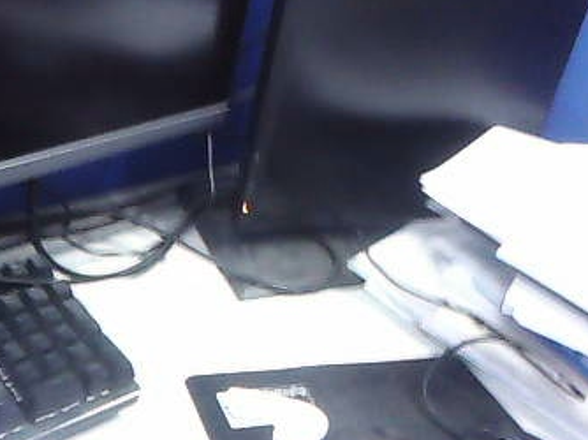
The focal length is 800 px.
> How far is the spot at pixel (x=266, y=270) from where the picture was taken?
About 72.7cm.
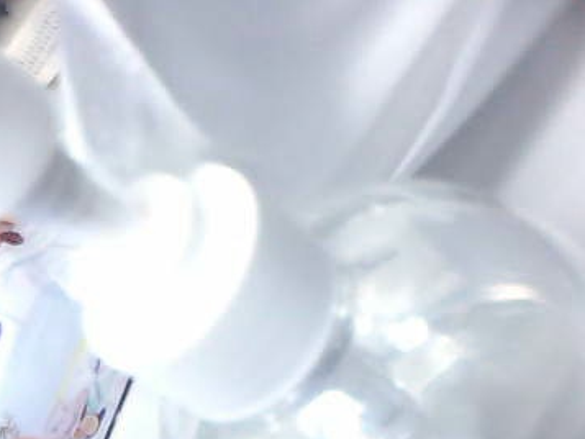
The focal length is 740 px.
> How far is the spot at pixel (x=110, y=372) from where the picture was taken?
About 27.0cm.
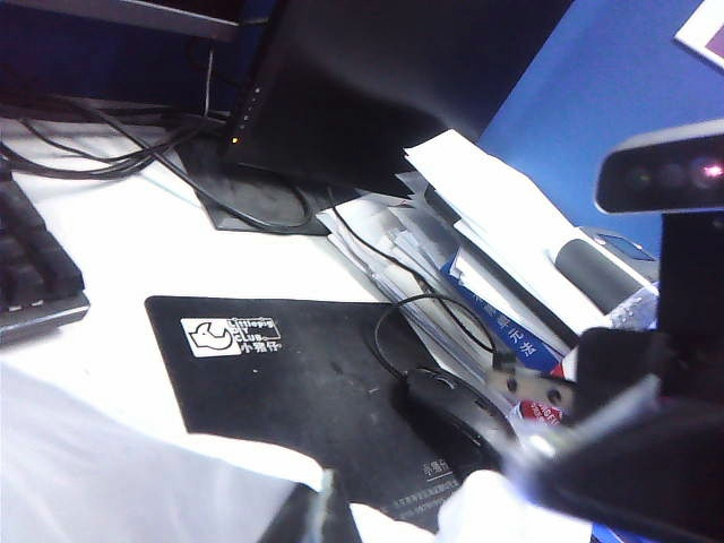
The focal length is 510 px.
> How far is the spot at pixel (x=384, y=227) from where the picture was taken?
About 57.0cm.
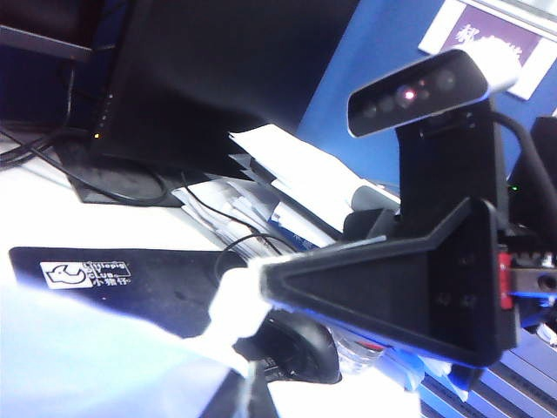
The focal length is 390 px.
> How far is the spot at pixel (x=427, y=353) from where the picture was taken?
About 13.9cm.
